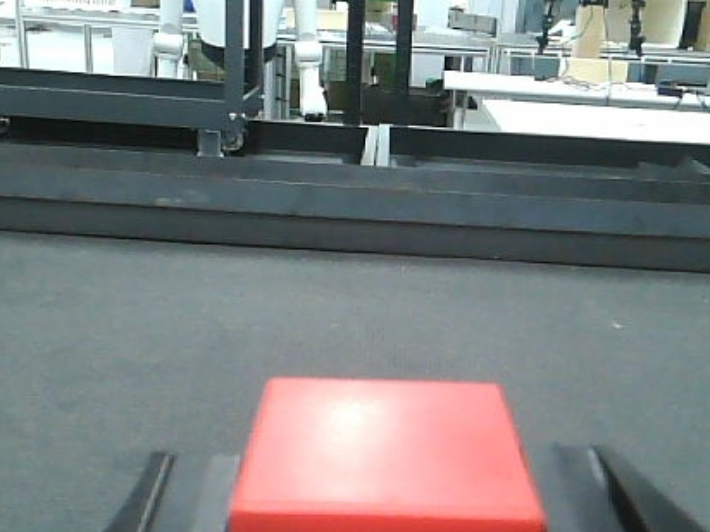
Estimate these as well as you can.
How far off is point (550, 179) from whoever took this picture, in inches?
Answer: Roughly 49.1in
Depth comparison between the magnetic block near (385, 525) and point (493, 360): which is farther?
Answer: Point (493, 360)
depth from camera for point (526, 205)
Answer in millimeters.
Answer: Roughly 977mm
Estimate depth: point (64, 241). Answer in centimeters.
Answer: Roughly 98.3cm
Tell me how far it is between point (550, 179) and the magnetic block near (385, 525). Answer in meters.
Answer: Roughly 1.203m
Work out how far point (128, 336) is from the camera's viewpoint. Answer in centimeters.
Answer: Roughly 74.4cm
